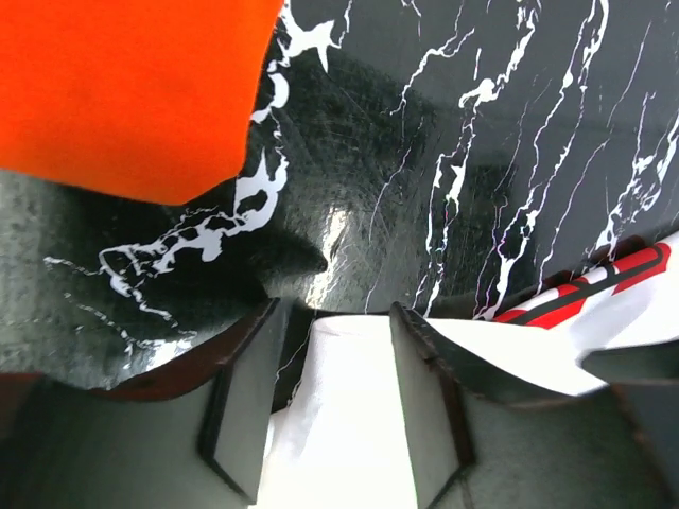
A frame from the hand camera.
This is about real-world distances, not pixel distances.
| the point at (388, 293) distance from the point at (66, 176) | 0.128 m. |
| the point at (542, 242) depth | 0.234 m. |
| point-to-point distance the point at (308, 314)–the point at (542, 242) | 0.149 m. |
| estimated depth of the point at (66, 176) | 0.094 m. |
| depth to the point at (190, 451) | 0.062 m. |
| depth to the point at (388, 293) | 0.184 m. |
